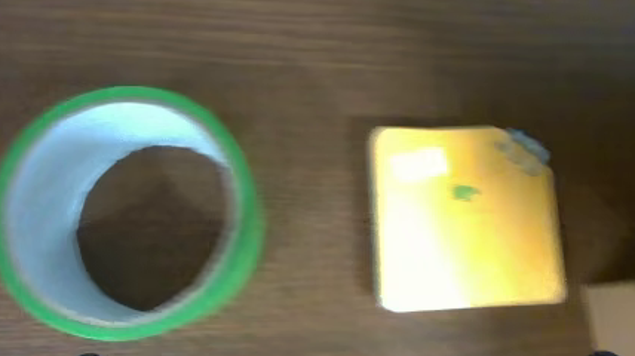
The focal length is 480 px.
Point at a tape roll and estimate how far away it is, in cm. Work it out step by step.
Position in the image: (116, 122)
Edges: (76, 97), (164, 331)
Size in pixels = √((164 − 76)² + (331 − 97)²) = 250 px
Actual size ≈ 9.0 cm
Depth = focal length × actual size / size in pixels = 480 × 9.0 / 250 = 17.3 cm
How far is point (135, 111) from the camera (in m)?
0.180
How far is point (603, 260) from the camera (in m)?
0.231
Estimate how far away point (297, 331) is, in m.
0.213
